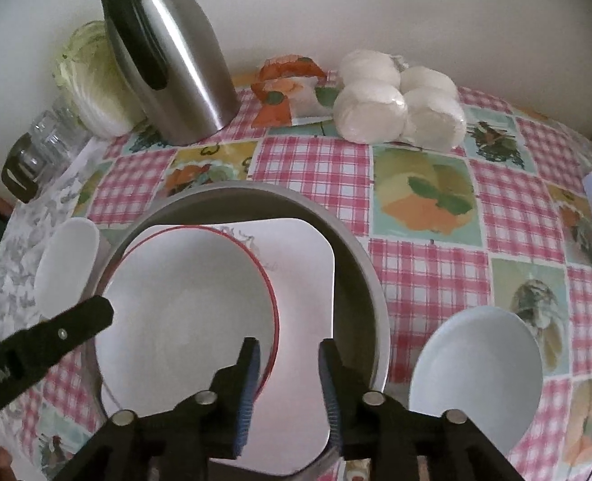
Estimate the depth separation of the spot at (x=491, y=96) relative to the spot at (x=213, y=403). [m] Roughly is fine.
0.26
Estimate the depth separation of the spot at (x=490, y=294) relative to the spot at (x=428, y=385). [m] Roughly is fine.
0.05
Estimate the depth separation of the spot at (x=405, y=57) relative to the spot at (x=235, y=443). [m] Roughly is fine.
0.30
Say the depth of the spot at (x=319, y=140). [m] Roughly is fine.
0.30
